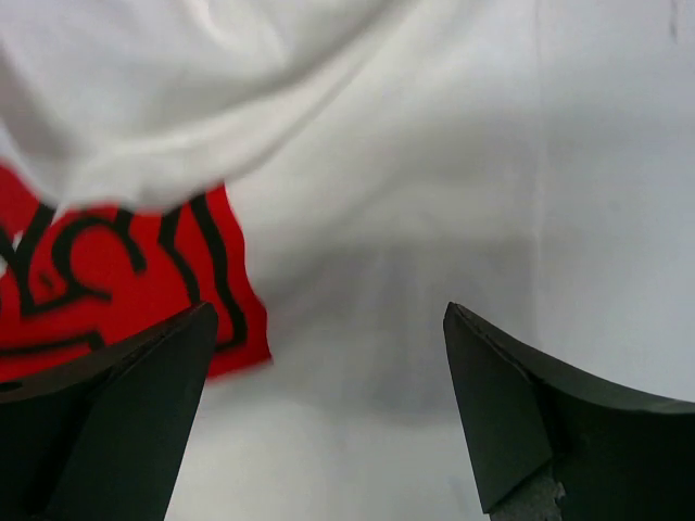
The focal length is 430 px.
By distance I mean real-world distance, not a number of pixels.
(1) From the spot at x=669, y=456, how far is the spot at x=113, y=493? Tell me briefly.
Solution: Around 0.096 m.
(2) Which is nearer to us in this shot, the spot at x=669, y=456 or the spot at x=356, y=199? Tell me briefly.
Solution: The spot at x=669, y=456, I think.
(3) Can you tell how far the spot at x=392, y=249 is from the camera? Tell me briefly.
Solution: Looks like 0.173 m.
(4) Guess how far the spot at x=113, y=493 is from the lens. Tell me briefly.
Solution: About 0.086 m from the camera.
